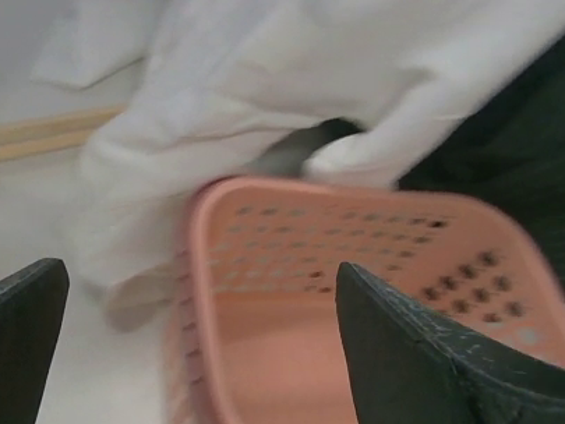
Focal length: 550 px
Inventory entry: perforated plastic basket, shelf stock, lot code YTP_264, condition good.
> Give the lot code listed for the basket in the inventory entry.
YTP_264
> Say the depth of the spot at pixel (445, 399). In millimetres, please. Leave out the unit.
88
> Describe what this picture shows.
A salmon-pink plastic basket with holes in its sides sits between two dark gripper fingers, with crumpled white material and something dark behind it.
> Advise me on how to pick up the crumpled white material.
Pinch a fold and lift gently.
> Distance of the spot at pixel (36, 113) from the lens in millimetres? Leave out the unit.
524
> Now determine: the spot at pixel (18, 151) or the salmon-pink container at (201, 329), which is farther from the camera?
spot at pixel (18, 151)
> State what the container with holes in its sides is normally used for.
It is normally used for storing or carrying household items.
